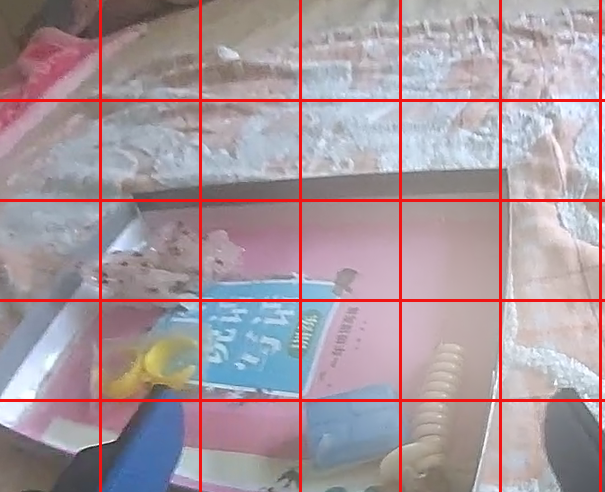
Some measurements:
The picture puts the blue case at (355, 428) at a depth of 226 millimetres.
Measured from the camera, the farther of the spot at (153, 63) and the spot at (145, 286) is the spot at (153, 63).
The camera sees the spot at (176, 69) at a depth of 781 millimetres.
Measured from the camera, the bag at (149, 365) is 310 millimetres away.
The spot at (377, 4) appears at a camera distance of 837 millimetres.
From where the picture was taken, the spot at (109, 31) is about 1328 millimetres away.
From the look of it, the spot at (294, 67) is 650 millimetres from the camera.
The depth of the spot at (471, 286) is 302 millimetres.
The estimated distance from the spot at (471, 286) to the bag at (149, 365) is 192 millimetres.
